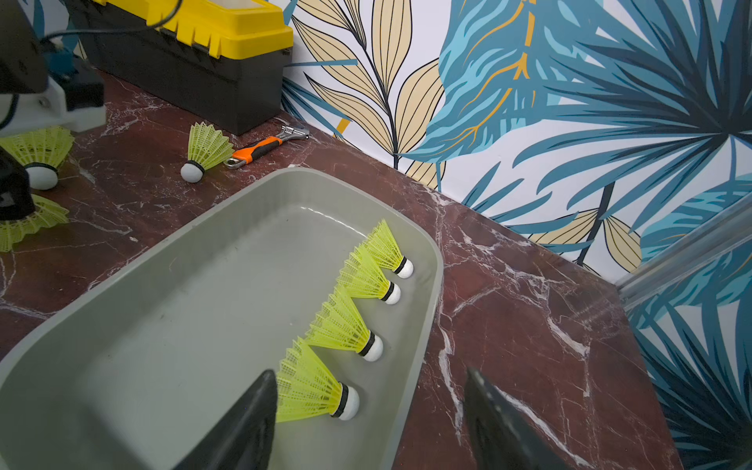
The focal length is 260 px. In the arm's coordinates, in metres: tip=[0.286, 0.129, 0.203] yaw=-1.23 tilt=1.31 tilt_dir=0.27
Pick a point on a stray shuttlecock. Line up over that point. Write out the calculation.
Stray shuttlecock: pixel (338, 330)
Where the gripper would land: below the image
Gap right in the image ≈ 0.008 m
Gap up in the image ≈ 0.096 m
Image right, in the arm's axes = (cos(yaw), sin(yaw)) = (cos(-1.23), sin(-1.23)) = (0.334, -0.942)
Image up, in the arm's axes = (-sin(yaw), cos(yaw)) = (0.942, 0.334)
Move = gap right × image right + gap up × image up = 0.008 × (0.334, -0.942) + 0.096 × (0.942, 0.334) = (0.093, 0.025) m
Goal = tip + move = (0.286, 0.129) + (0.093, 0.025) = (0.379, 0.154) m
Length of the move = √(0.093² + 0.025²) = 0.096 m
Lined up to begin with (within 0.02 m)? 0.096 ≥ 0.02, so no
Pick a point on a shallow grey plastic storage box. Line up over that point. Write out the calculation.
Shallow grey plastic storage box: pixel (121, 380)
Where the gripper would land: below the image
Gap right in the image ≈ -0.165 m
Gap up in the image ≈ 0.048 m
Image right, in the arm's axes = (cos(yaw), sin(yaw)) = (cos(-1.23), sin(-1.23)) = (0.334, -0.942)
Image up, in the arm's axes = (-sin(yaw), cos(yaw)) = (0.942, 0.334)
Move = gap right × image right + gap up × image up = -0.165 × (0.334, -0.942) + 0.048 × (0.942, 0.334) = (-0.010, 0.171) m
Goal = tip + move = (0.286, 0.129) + (-0.010, 0.171) = (0.276, 0.300) m
Length of the move = √((-0.010)² + 0.171²) = 0.171 m
Lined up to begin with (within 0.02 m)? 0.171 ≥ 0.02, so no
